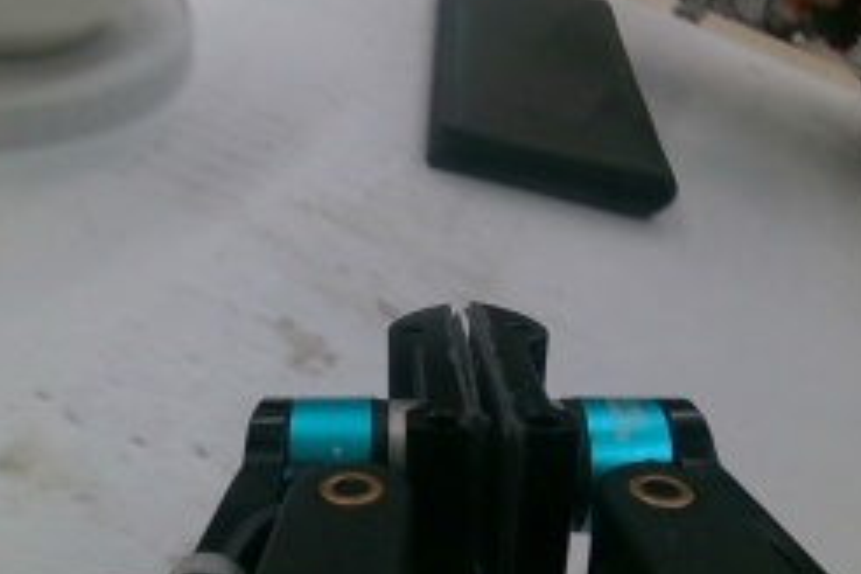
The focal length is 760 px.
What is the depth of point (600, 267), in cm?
26.9
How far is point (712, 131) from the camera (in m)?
0.378
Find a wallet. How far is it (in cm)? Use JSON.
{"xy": [537, 113], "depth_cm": 30.2}
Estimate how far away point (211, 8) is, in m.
0.344
